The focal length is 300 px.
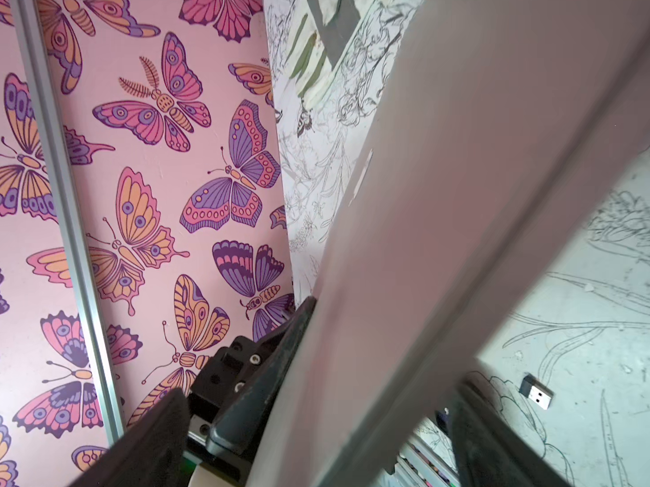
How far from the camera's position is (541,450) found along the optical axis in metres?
0.240

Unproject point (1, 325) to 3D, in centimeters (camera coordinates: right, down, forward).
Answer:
(-57.5, 13.5, 52.0)

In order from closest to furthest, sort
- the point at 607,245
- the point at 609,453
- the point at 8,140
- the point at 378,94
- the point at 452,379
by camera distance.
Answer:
the point at 452,379
the point at 607,245
the point at 609,453
the point at 378,94
the point at 8,140

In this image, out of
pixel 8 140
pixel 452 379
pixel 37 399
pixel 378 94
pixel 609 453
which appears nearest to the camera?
pixel 452 379

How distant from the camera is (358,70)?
0.353 m

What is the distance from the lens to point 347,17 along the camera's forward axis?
1.128 ft

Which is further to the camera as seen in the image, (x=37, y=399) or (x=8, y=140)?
(x=37, y=399)

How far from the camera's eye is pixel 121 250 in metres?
0.587

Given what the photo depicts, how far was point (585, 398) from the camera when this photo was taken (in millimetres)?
208

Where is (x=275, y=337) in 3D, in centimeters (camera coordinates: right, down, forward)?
(-3.4, 5.9, 20.3)

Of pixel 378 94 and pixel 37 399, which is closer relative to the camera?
pixel 378 94

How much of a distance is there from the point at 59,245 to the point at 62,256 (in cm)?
2.0

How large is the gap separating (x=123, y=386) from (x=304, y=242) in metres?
0.474

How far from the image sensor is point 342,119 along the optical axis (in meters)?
0.398

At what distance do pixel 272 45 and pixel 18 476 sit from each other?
89.7 cm

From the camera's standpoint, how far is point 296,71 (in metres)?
0.455

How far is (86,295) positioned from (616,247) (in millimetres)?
721

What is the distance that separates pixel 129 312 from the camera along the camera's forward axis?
608 mm

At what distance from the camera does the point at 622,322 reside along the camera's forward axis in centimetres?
18.3

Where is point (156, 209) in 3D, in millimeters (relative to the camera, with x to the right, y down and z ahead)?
(-348, -65, 606)

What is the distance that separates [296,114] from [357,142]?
7.62 inches

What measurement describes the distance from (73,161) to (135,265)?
0.686 feet

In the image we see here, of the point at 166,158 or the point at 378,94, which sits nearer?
the point at 378,94
